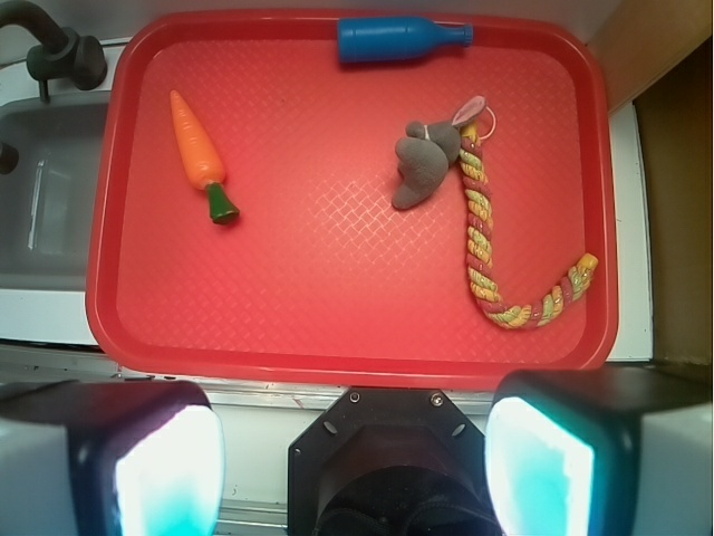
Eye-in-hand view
Q1. Between the tray near 334,323 and the carrot near 198,153, how far is it? Measure in cm. Return JSON.
A1. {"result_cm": 17.7}

Q2. What's the depth of the tray near 334,323 in this frame? Measure in cm. Return JSON.
A2. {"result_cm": 29.6}

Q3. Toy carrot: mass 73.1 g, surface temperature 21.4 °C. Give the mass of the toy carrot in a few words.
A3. 73.1 g

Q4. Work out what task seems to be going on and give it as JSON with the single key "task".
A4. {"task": "picking up or rearranging toy objects on a red tray"}

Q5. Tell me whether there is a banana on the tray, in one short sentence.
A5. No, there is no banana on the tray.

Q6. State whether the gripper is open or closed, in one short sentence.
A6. The gripper is open.

